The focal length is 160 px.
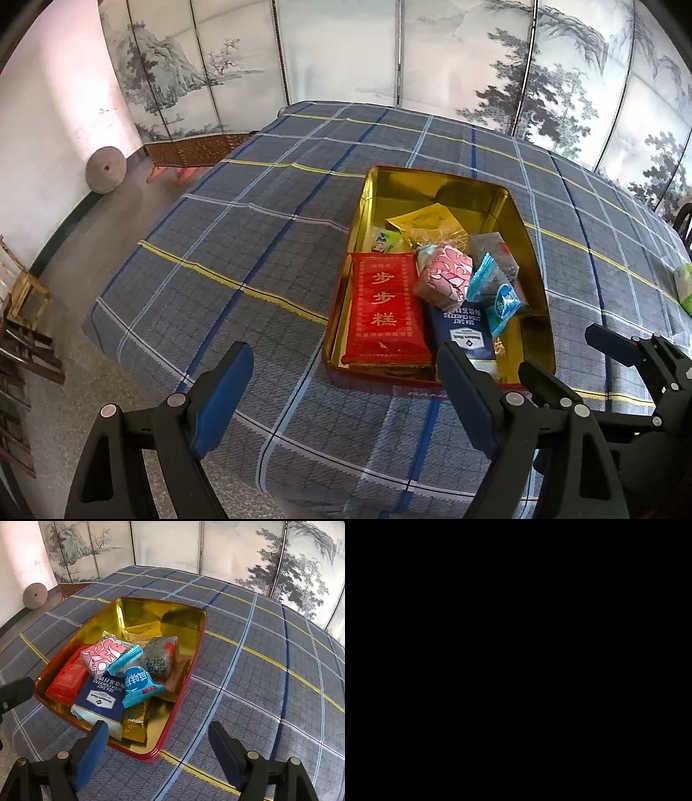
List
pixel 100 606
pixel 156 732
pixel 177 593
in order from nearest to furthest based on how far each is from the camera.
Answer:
pixel 156 732
pixel 100 606
pixel 177 593

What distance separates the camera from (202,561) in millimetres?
903

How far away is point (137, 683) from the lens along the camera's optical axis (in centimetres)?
14.8

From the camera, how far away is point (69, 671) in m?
0.176

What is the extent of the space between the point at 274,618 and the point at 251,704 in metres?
0.302

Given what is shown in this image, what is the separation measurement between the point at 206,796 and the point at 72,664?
22.8 cm

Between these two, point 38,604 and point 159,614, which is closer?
point 159,614

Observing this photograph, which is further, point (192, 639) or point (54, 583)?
point (54, 583)

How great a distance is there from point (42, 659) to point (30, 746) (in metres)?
0.179

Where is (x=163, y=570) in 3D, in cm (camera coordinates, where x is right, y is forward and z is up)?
(-2.8, 57.2, 36.4)

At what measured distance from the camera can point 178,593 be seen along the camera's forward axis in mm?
410

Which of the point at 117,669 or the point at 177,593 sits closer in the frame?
the point at 117,669

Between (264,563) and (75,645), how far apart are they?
998 millimetres

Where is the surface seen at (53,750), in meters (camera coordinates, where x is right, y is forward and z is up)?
(-0.143, 0.131, -0.106)

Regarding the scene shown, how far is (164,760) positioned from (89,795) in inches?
3.72

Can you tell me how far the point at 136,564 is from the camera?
1062 millimetres

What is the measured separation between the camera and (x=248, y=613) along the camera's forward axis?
1.185 feet

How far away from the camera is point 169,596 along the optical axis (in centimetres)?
39.3

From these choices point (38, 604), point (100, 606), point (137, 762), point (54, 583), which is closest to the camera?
point (137, 762)

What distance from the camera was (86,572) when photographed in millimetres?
1313

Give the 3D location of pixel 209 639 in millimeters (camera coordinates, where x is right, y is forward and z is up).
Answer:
(66, 280, 40)

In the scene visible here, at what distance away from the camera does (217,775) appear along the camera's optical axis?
134 millimetres

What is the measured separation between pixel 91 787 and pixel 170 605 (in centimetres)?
28.9
